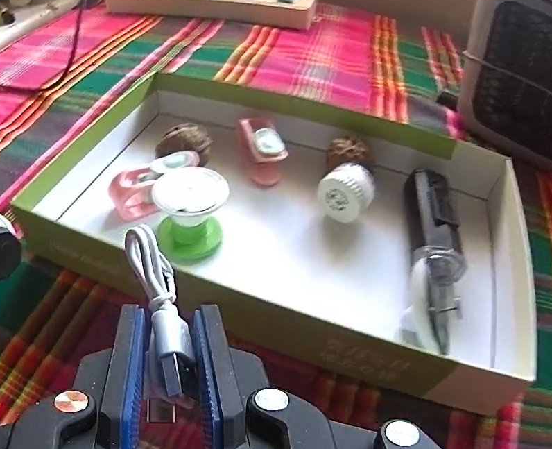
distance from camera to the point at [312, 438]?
It's about 2.8in away.

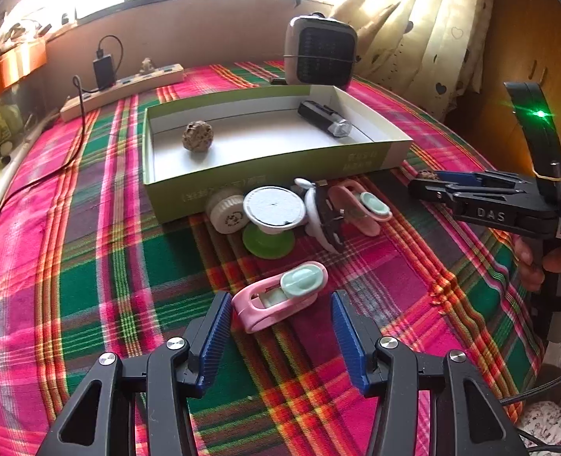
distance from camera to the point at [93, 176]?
It's about 7.3in away.

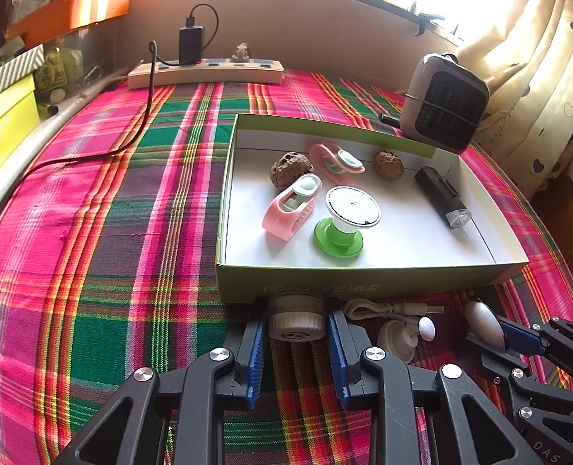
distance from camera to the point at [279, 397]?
It's about 3.9in away.

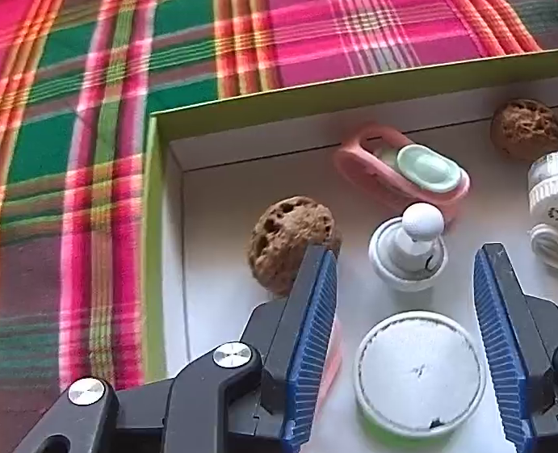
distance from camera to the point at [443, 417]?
It's about 4.4in away.

